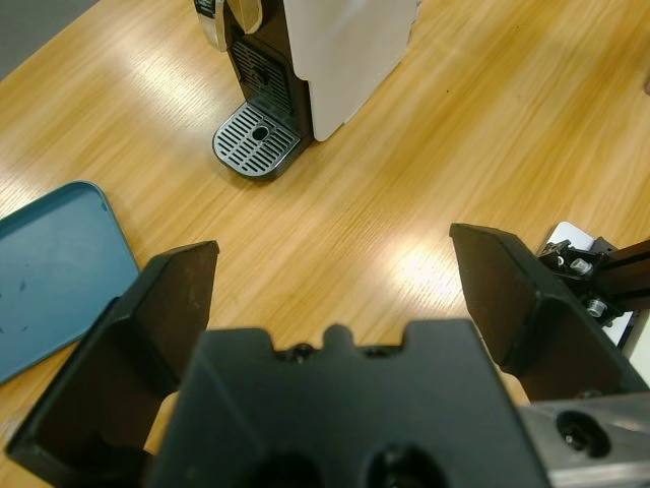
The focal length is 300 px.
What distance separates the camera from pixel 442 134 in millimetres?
370

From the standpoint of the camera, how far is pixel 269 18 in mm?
220

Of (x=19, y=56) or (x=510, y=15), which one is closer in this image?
(x=510, y=15)

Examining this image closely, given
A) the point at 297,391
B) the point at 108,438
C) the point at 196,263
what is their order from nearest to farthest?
the point at 297,391
the point at 108,438
the point at 196,263

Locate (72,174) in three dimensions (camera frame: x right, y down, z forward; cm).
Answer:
(-30.8, -10.6, 35.4)

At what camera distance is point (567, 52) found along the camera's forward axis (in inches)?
15.92

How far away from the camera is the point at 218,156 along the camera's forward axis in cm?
33.2

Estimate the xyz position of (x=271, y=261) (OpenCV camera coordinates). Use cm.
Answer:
(-6.5, -0.2, 32.9)

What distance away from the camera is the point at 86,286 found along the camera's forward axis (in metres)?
0.318

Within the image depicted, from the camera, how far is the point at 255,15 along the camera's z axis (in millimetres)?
214

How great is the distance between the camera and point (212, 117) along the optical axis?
1.231 feet

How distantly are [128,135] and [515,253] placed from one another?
0.440 metres

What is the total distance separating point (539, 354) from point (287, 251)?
0.904 feet

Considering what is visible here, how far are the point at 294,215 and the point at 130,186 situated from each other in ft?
0.638

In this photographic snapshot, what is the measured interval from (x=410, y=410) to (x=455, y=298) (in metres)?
0.303

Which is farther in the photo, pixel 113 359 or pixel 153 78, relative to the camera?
pixel 153 78

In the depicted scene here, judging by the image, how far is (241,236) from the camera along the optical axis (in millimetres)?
336

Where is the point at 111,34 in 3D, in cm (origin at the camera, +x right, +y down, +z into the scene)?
(-30.9, -32.2, 41.1)

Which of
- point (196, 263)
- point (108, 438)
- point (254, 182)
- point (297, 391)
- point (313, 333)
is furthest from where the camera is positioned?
point (254, 182)

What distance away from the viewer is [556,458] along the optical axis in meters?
0.041

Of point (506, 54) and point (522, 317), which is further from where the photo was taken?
point (506, 54)

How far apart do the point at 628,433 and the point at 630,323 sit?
1.268 ft

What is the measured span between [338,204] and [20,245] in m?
0.358
